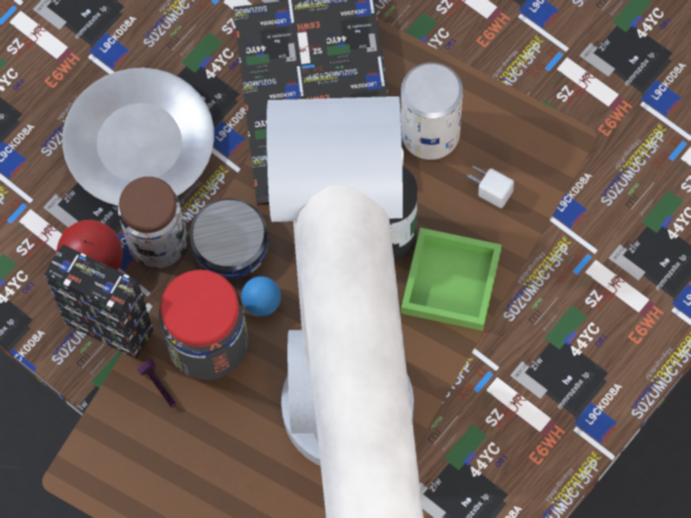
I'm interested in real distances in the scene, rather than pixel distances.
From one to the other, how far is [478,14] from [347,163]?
2.278ft

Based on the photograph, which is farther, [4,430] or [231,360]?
[4,430]

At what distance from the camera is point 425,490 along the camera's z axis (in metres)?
2.439

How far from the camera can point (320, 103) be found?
2.017m

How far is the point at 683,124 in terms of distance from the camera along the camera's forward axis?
2580mm

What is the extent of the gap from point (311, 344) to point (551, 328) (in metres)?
0.568

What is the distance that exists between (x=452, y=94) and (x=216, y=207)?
0.942 feet

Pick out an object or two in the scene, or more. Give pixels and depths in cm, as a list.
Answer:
- plate (137, 133): 258.5 cm
- tray (451, 279): 251.7 cm

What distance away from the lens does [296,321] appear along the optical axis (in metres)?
2.507

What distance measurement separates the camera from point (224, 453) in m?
2.457

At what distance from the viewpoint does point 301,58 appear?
2.588m

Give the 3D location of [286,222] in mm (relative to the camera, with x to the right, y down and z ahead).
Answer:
(-65, -41, 2548)

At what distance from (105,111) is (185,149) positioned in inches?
4.03

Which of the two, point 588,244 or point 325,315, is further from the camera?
point 588,244

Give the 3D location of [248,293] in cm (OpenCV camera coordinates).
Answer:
(-10.5, 3.7, 247.9)

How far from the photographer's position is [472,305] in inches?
98.67

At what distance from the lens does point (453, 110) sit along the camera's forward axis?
8.079 ft
